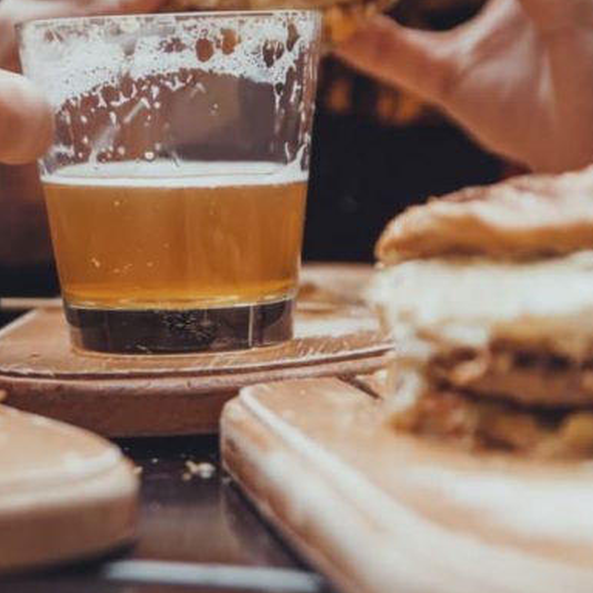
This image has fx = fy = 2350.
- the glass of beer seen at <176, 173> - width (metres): 0.079
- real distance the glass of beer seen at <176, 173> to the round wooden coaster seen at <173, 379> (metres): 0.087
